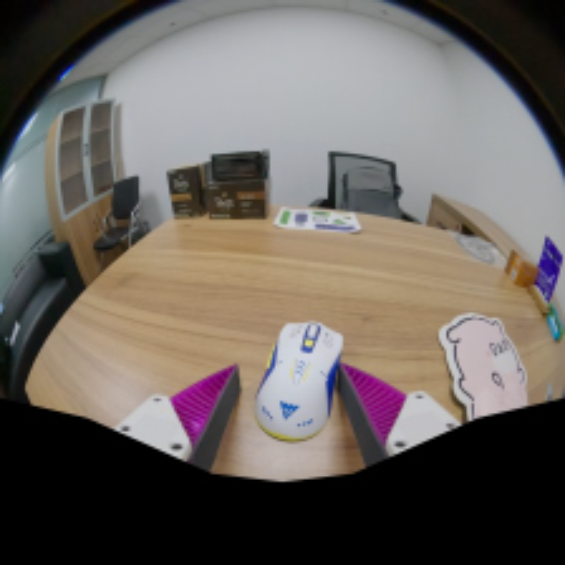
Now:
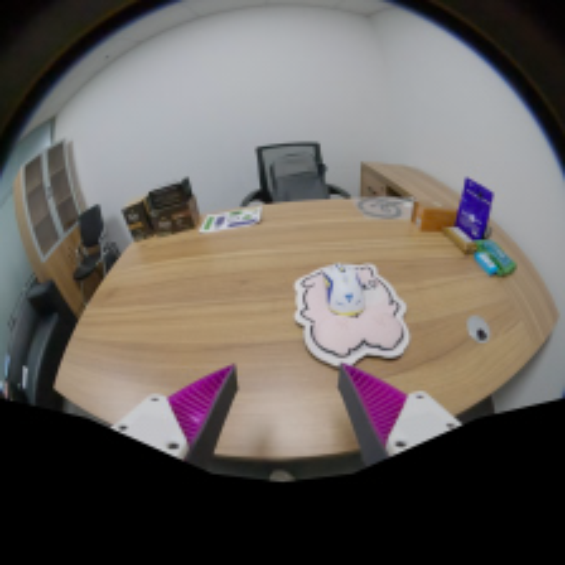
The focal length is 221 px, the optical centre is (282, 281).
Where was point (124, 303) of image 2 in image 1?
[141, 305]
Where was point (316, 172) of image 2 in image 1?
[391, 193]
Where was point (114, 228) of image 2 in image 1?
[150, 205]
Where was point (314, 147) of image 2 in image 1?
[390, 166]
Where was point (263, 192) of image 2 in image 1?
[330, 203]
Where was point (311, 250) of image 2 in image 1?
[438, 288]
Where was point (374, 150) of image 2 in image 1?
[442, 184]
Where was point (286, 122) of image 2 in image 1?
[360, 133]
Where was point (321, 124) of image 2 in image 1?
[395, 145]
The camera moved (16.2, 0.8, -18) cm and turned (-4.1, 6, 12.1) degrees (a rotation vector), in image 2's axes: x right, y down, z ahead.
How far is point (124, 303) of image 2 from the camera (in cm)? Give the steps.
Same point in image 1: (141, 305)
Lens distortion: too large to triangulate
Depth: about 43.5 cm
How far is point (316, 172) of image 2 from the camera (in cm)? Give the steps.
Same point in image 1: (391, 193)
Lens distortion: too large to triangulate
Depth: about 124.2 cm
